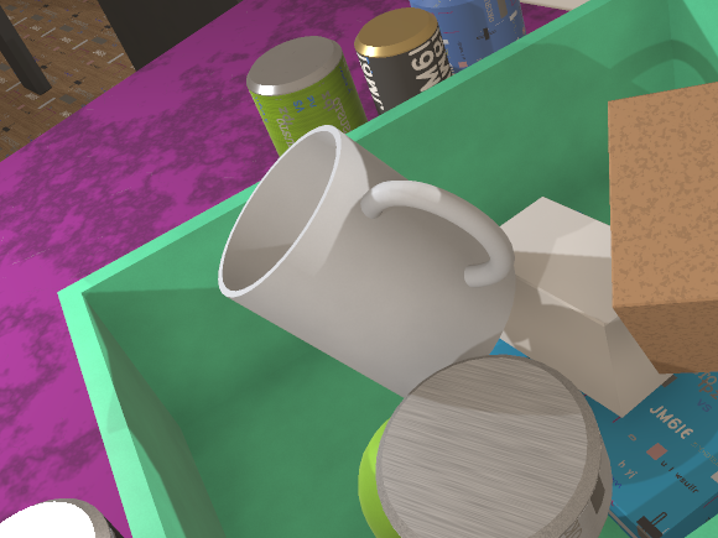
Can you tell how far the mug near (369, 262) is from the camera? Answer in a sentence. The depth of the mug near (369, 262) is 0.343 m.
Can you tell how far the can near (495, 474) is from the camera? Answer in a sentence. The depth of the can near (495, 474) is 0.309 m.
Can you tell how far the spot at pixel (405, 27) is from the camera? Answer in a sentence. The depth of the spot at pixel (405, 27) is 0.519 m.
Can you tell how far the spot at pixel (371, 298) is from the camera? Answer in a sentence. The depth of the spot at pixel (371, 298) is 0.349 m.
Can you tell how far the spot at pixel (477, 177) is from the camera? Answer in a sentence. The depth of the spot at pixel (477, 177) is 0.522 m.
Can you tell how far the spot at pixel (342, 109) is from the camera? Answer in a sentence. The depth of the spot at pixel (342, 109) is 0.560 m.
